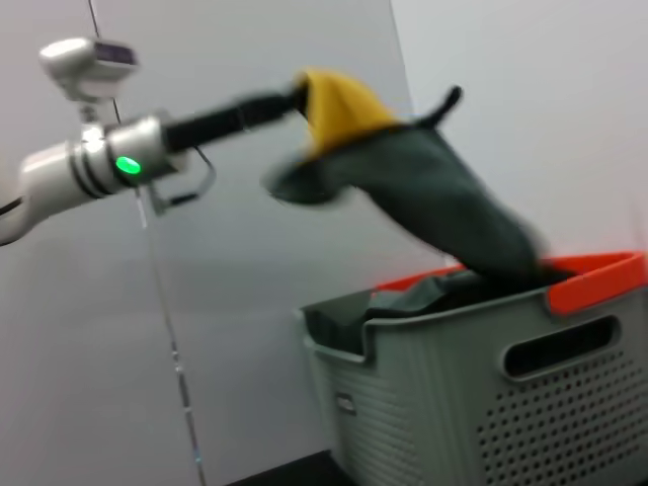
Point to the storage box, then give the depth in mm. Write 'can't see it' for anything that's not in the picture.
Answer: (456,406), 467mm
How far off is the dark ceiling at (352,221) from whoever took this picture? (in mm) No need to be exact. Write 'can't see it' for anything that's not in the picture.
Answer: can't see it
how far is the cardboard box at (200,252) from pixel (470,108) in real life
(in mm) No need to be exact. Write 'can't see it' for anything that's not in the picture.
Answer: can't see it
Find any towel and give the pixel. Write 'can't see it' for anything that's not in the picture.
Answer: (425,193)
